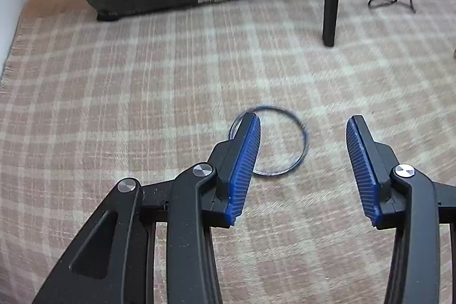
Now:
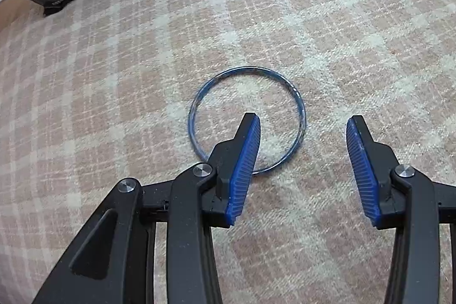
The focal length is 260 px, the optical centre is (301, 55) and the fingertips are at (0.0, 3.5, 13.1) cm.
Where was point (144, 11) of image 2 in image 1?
[197, 46]
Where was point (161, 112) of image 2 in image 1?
[208, 125]
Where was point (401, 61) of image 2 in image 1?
[376, 119]
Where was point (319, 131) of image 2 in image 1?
[315, 155]
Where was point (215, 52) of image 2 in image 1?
[252, 91]
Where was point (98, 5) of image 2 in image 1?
[155, 29]
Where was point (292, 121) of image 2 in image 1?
[298, 146]
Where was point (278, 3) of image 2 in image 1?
[299, 64]
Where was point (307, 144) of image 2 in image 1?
[306, 162]
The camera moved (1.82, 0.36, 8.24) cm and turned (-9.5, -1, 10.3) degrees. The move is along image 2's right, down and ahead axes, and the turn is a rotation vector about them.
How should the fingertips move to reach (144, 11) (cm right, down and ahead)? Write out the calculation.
In image 1: (197, 46)
Lens distortion: too large to triangulate
Estimated depth ≈ 18.8 cm
Right of the camera ≈ -13.3 cm
Down from the camera ≈ -3.7 cm
From the fingertips = (right, down, depth) − fingertips = (-13.3, -3.7, 18.8) − (0.0, 3.5, 13.1) = (-13.3, -7.2, 5.7) cm
Between the fingers? no
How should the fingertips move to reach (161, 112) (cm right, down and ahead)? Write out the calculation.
In image 1: (208, 125)
Lens distortion: too large to triangulate
Estimated depth ≈ 14.4 cm
Right of the camera ≈ -8.9 cm
Down from the camera ≈ 3.6 cm
From the fingertips = (right, down, depth) − fingertips = (-8.9, 3.6, 14.4) − (0.0, 3.5, 13.1) = (-8.9, 0.1, 1.3) cm
Between the fingers? no
